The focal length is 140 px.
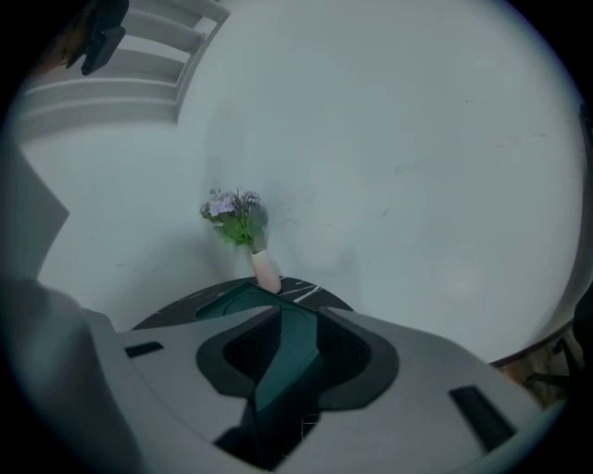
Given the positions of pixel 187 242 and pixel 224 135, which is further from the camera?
pixel 187 242

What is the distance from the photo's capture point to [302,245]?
383 mm

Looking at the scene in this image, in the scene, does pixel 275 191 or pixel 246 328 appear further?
pixel 275 191

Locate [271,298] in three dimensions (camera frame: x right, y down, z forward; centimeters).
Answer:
(-4.8, 11.5, 24.3)

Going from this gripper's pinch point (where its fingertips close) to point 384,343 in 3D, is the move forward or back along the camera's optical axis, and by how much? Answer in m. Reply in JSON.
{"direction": "back", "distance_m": 0.056}

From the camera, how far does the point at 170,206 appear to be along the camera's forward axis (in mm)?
506

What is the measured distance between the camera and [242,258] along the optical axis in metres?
0.534

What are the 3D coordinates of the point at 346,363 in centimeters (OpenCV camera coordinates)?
(2.9, 7.7, 6.4)

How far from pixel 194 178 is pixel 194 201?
11.1 cm

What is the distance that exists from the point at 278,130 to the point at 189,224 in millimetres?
580

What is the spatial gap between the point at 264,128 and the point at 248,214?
0.792 feet

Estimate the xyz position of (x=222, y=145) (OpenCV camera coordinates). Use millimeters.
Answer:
(-259, -313, 400)

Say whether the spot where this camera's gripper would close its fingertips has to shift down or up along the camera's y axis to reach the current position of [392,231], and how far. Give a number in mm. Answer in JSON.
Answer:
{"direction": "up", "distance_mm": 62}

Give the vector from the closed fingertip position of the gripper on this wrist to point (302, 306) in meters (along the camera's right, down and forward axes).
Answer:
(0.014, 0.056, 0.095)

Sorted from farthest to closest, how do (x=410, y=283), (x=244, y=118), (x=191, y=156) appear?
(x=191, y=156)
(x=244, y=118)
(x=410, y=283)

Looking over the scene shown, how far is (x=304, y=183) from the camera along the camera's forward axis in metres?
0.328

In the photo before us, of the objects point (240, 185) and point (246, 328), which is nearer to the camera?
point (246, 328)

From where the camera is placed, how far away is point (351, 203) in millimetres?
290

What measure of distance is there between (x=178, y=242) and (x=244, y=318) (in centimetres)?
68.3

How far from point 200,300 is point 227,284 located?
122 mm

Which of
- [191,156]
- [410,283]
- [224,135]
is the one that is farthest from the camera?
[191,156]

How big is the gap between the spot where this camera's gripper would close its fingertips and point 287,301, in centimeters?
13.0

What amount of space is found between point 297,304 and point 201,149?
26.04 inches

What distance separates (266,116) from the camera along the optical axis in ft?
0.998

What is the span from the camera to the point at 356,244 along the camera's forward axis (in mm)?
310

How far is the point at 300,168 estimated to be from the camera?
0.319m

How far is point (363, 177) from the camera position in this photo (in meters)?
0.262
